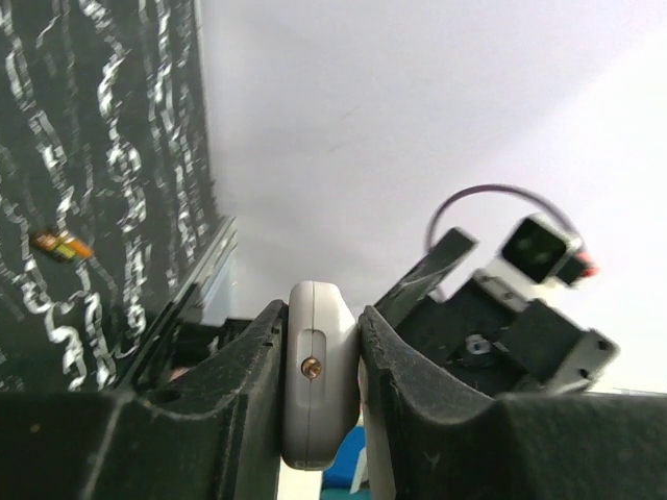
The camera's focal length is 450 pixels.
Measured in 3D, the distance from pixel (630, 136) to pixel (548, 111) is 4.9 inches.
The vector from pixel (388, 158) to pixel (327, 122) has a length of 4.4 inches.
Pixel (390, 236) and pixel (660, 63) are 17.8 inches apart.
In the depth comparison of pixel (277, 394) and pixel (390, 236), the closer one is pixel (277, 394).
